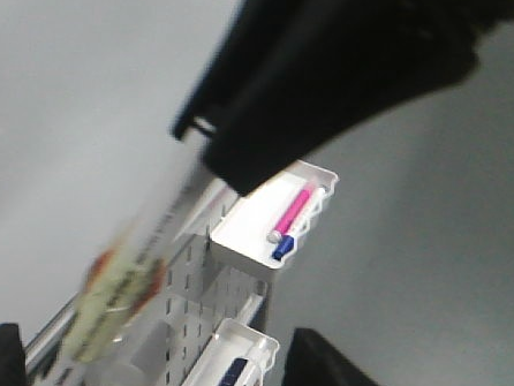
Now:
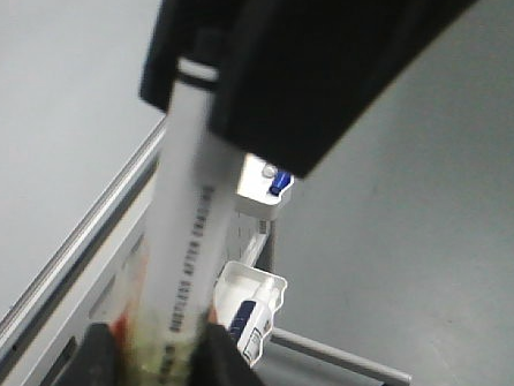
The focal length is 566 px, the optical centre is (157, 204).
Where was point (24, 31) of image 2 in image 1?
[86, 96]
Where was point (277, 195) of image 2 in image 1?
[279, 260]
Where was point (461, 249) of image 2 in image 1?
[449, 332]
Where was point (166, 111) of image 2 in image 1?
moved
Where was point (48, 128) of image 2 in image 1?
[92, 178]
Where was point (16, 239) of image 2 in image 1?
[52, 271]
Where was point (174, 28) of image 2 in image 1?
moved
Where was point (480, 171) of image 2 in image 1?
[472, 258]
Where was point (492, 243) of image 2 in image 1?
[480, 330]
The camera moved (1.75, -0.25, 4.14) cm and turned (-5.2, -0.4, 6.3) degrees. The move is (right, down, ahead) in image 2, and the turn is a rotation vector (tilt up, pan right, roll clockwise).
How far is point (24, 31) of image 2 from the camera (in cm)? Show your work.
Same point in image 1: (86, 96)
Lens distortion: small
Without the rotation = (86, 96) rotated by (5.2, 0.4, -6.3) degrees = (74, 50)
Disparity in x = 74 - 24 = 50 px
Pixels from centre = 74 - 157 = -83 px
Depth = (focal length * move right - pixels from centre * move ahead) / disparity = (566 * 1.75 - (-83) * 4.14) / 50 = (990.5 - (-343.62)) / 50 = 1334.12 / 50 = 26.7 cm
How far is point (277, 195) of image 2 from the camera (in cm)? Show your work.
Same point in image 1: (279, 260)
Lens distortion: small
Without the rotation = (279, 260) rotated by (5.2, 0.4, -6.3) degrees = (285, 195)
Disparity in x = 285 - 277 = 8 px, too small to triangulate
Depth by eye ~ 56.8 cm
